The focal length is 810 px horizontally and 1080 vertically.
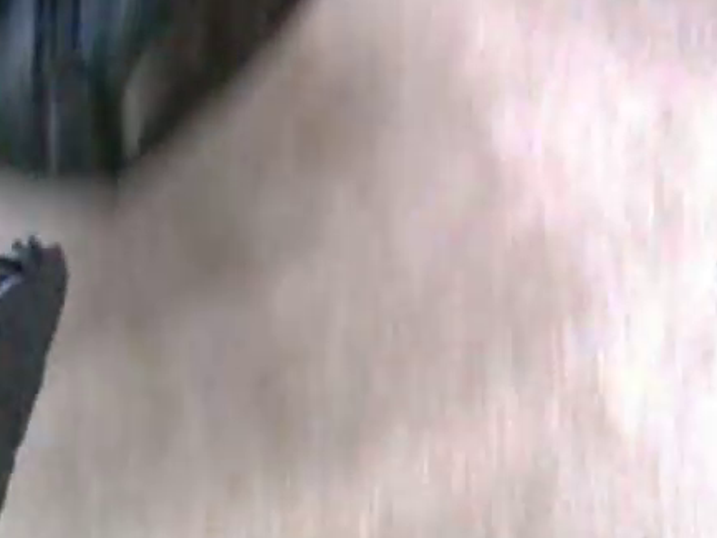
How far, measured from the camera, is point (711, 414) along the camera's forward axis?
374 millimetres

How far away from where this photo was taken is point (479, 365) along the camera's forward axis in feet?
1.238

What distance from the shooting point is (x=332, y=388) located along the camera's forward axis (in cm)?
36.2

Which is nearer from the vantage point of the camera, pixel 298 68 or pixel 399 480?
pixel 399 480

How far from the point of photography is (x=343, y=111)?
0.472 m

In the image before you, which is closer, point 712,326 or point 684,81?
point 712,326

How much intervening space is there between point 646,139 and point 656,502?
0.196m

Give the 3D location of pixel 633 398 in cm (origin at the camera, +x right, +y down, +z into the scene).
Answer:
(12.6, 4.5, 37.6)

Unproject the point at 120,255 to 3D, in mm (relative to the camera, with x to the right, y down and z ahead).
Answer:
(-118, -5, 395)

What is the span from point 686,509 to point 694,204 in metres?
0.159

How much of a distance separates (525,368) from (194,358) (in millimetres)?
153

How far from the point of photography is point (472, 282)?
40.6cm

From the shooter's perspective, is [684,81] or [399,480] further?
[684,81]

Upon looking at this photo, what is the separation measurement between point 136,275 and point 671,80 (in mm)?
346

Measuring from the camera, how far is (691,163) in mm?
476

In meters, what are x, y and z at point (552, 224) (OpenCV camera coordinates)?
(0.103, -0.018, 0.436)

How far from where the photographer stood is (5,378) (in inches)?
4.05

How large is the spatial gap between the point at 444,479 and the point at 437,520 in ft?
0.052

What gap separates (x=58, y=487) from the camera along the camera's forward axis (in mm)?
323

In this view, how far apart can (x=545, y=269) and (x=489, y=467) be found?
102 mm

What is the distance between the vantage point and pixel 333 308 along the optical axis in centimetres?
38.8
